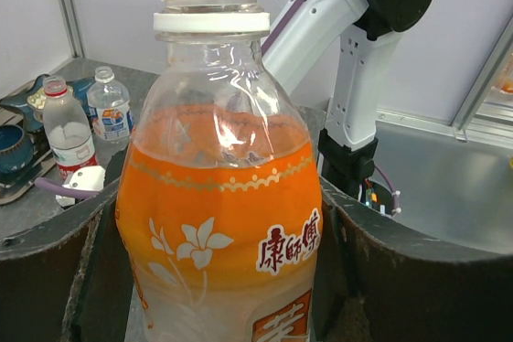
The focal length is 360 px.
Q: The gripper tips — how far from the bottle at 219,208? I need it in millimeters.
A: about 69 mm
